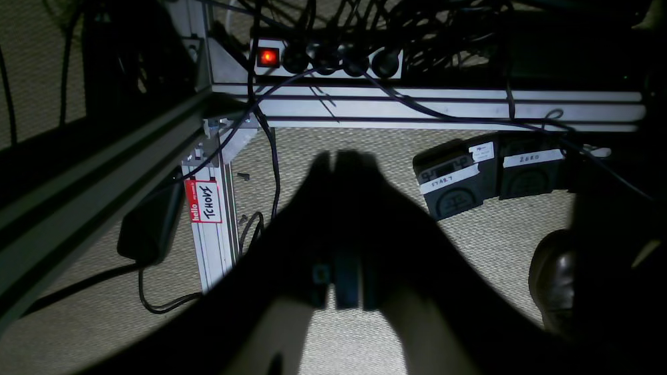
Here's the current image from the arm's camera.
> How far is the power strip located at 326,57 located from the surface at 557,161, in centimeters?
37 cm.
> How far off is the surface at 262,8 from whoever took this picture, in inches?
19 in.
